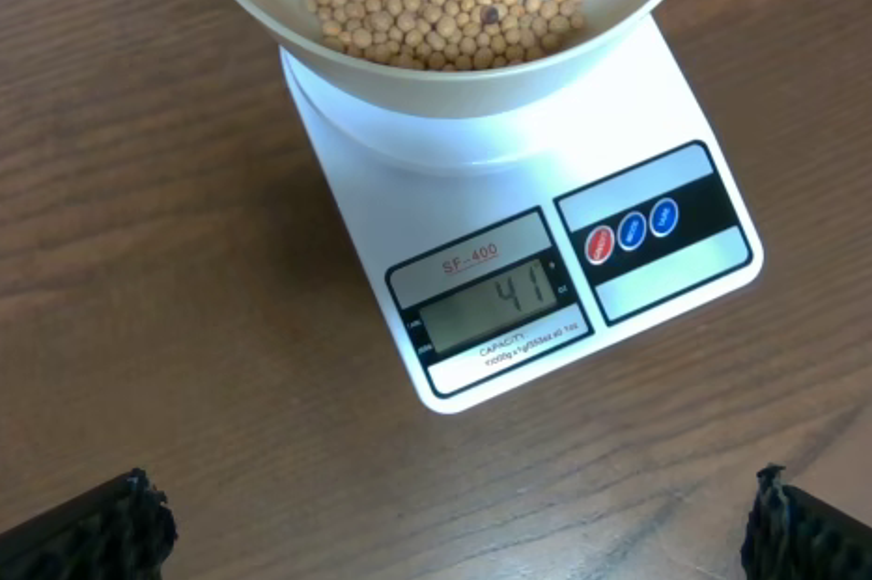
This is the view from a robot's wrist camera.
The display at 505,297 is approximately 0.8 in in width.
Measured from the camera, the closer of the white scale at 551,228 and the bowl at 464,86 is the bowl.
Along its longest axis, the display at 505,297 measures 2.0 in.
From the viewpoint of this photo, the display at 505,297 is 9.5 in away.
